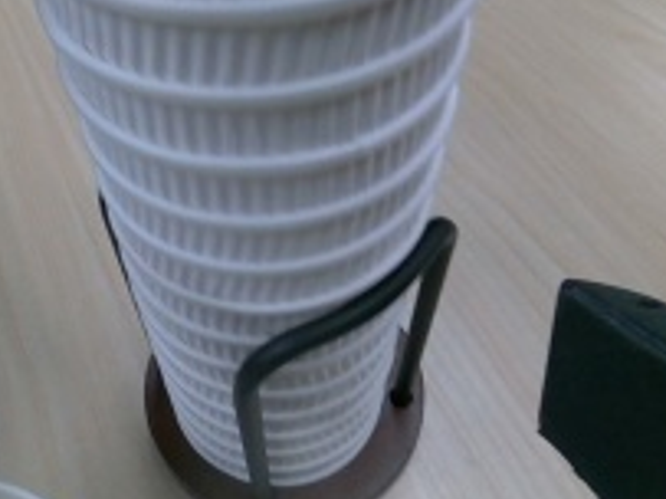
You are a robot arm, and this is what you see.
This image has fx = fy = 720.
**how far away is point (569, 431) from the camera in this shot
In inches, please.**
3.9 inches.

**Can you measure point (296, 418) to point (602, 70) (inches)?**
10.9 inches.

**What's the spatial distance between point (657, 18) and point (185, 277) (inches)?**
14.1 inches.

